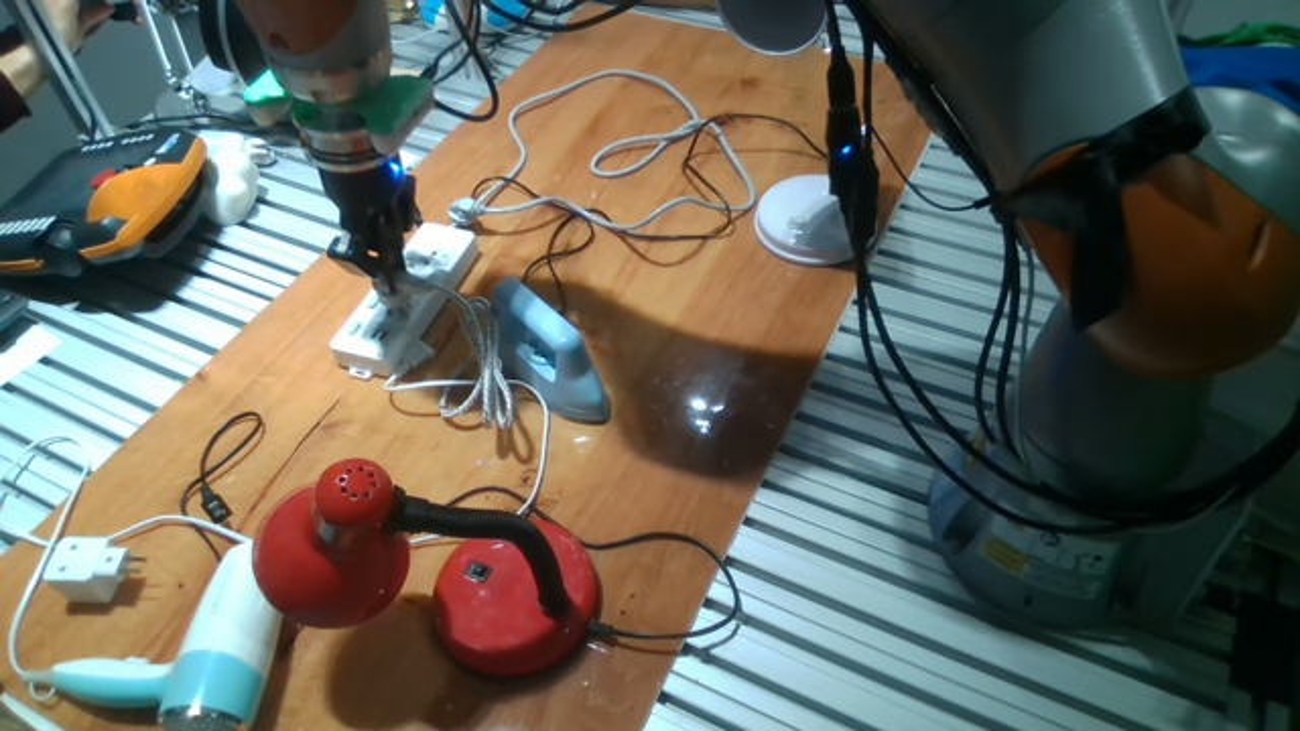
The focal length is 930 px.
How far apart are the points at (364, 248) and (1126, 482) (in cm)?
69.7
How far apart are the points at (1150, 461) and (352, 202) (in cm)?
68.8
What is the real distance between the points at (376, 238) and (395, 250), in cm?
6.4
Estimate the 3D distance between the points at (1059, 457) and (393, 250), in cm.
66.2
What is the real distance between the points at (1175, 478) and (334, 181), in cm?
72.1
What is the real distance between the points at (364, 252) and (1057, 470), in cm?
66.1
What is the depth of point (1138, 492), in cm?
65.7
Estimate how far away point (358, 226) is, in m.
0.874
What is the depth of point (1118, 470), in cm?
65.2
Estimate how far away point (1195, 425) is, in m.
0.648
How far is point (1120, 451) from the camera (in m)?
0.651
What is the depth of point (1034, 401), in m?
0.684
